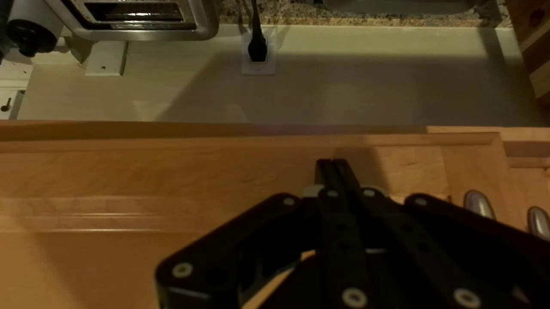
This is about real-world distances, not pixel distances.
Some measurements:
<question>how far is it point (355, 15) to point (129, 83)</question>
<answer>46.5 cm</answer>
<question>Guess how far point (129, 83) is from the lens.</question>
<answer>61.3 cm</answer>
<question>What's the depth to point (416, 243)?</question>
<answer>9.0 cm</answer>
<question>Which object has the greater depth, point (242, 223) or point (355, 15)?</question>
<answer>Point (355, 15)</answer>
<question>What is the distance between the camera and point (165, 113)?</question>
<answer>59.2 cm</answer>
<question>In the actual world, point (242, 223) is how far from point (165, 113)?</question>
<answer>53.5 cm</answer>
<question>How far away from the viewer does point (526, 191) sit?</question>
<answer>20.3 cm</answer>
